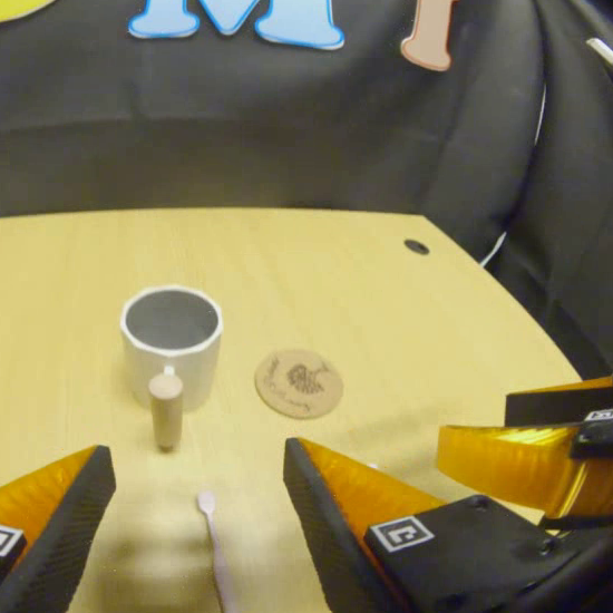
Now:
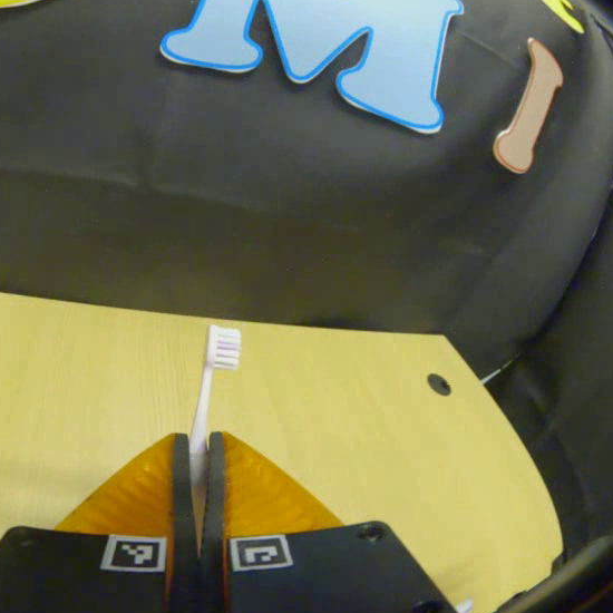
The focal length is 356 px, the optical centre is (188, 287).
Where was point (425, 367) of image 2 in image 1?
[401, 234]
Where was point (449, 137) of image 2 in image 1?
[355, 49]
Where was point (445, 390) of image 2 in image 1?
[423, 251]
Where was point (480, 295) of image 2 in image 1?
[442, 175]
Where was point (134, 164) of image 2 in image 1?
[128, 106]
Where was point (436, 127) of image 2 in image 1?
[339, 43]
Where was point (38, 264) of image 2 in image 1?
[72, 191]
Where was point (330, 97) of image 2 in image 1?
[254, 39]
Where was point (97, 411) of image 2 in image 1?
[127, 266]
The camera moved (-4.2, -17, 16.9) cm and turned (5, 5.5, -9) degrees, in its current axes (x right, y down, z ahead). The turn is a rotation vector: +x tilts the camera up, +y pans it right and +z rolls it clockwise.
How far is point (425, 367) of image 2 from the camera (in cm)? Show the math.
Match in image 1: (401, 234)
Lens distortion: too large to triangulate
Estimated depth ≈ 55.7 cm
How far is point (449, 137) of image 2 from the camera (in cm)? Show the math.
Match in image 1: (355, 49)
Lens distortion: too large to triangulate
Estimated depth ≈ 39.2 cm
